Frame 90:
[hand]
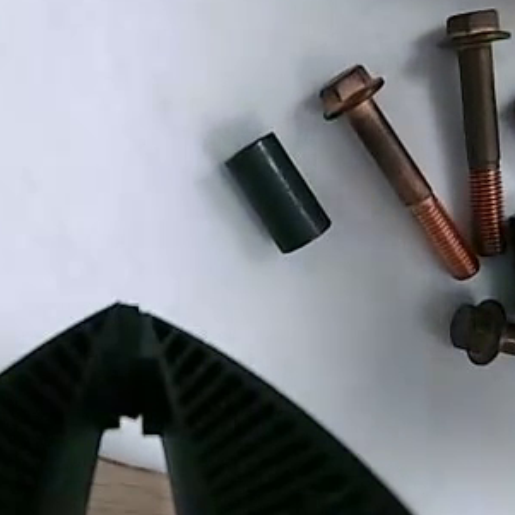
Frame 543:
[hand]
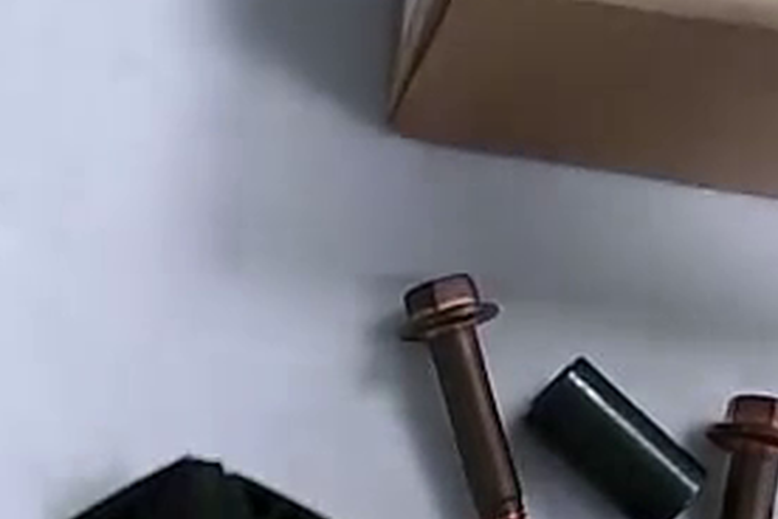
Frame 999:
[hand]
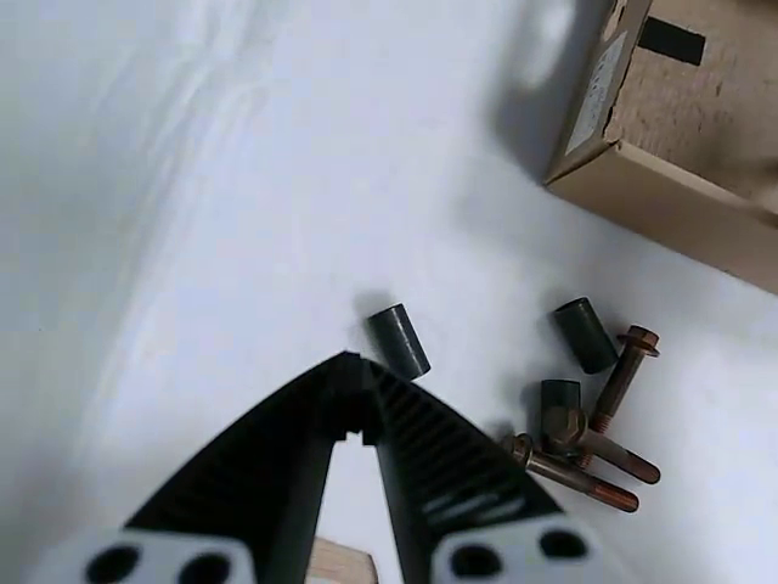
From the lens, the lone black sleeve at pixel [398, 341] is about 0.24 metres away.
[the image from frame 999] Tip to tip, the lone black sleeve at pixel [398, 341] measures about 0.03 metres.
